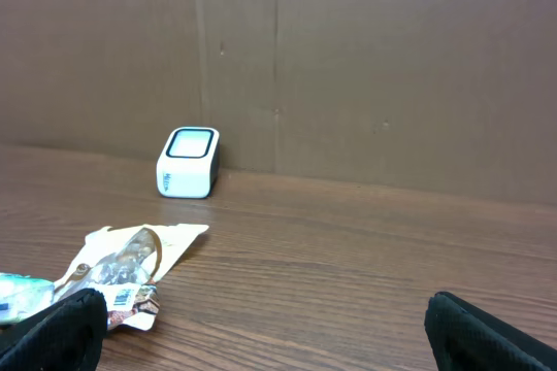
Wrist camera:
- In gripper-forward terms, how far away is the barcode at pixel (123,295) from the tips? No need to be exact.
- roughly 16 centimeters
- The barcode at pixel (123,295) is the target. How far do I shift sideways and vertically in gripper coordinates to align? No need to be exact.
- 13 centimeters to the left, 15 centimeters down
